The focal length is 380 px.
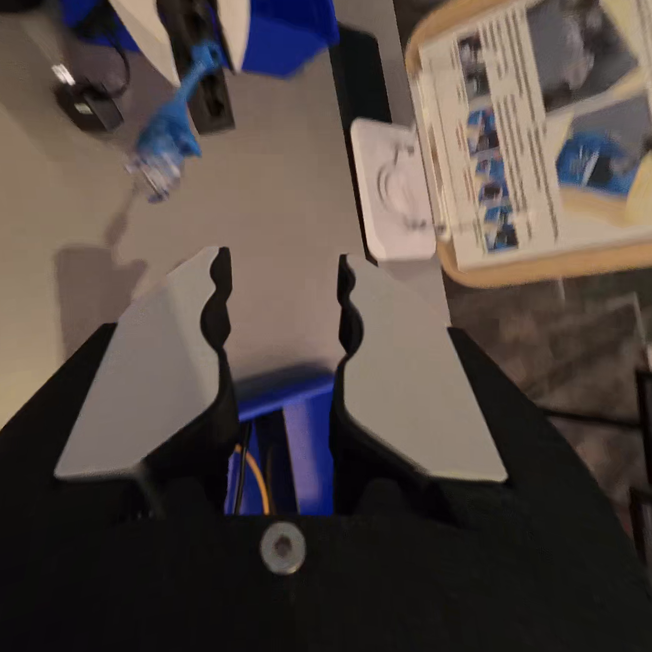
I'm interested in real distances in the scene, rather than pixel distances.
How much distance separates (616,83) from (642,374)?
76.4 centimetres

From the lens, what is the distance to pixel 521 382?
2.270 m

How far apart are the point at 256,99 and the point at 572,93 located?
0.362 metres

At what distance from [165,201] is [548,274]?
434 millimetres

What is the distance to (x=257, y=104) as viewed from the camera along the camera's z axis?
472mm

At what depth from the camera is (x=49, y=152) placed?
0.327 m

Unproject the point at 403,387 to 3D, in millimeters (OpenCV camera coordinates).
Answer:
(15, 12, 80)

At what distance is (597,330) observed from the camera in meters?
2.966

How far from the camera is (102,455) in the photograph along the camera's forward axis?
0.062 m

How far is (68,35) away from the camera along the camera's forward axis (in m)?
0.335

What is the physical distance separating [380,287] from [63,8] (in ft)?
1.431

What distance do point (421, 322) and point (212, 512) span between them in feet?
0.208

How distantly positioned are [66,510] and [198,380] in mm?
29

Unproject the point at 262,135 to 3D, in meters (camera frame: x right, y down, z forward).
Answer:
(-0.087, -0.258, 0.476)

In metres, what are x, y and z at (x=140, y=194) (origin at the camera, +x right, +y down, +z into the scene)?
(-0.204, -0.145, 0.379)

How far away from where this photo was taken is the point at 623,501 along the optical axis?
2.917 meters

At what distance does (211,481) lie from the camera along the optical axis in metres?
0.395

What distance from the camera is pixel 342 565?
5.1 cm
